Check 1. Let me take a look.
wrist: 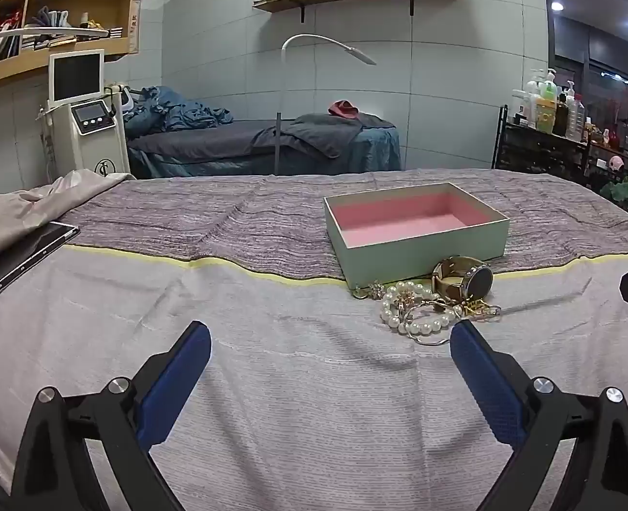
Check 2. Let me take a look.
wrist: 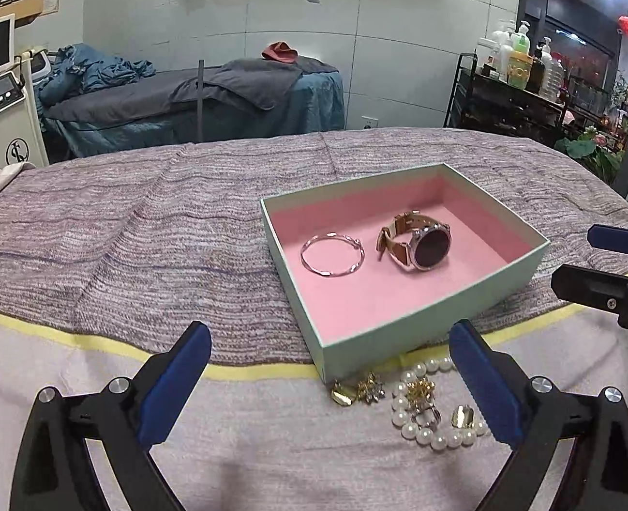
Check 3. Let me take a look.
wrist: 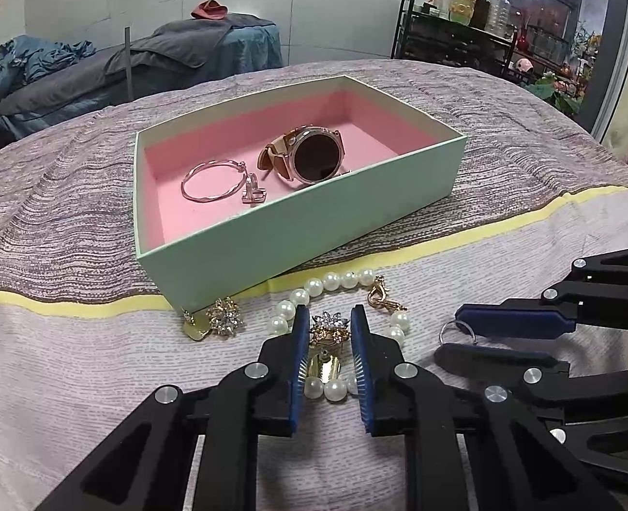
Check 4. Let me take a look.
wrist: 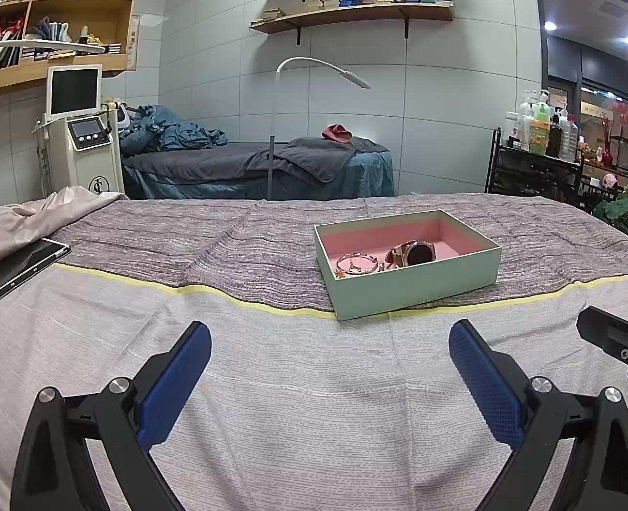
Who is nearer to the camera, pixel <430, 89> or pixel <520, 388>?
Pixel <520, 388>.
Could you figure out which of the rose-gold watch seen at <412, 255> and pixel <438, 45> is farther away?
Pixel <438, 45>.
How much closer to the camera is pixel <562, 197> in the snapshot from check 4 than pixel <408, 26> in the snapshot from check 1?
367 mm.
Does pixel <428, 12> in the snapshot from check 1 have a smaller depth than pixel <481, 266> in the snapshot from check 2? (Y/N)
N.
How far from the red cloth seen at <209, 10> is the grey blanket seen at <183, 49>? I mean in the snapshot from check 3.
194 mm.
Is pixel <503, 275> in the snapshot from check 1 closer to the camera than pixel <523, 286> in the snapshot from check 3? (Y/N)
N.
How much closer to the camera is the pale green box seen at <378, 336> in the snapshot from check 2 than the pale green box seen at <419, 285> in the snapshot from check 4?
136 mm.
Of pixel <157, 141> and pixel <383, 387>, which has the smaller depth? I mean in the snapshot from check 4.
Pixel <383, 387>.
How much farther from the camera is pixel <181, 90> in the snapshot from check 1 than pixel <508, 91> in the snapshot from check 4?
1088 mm.
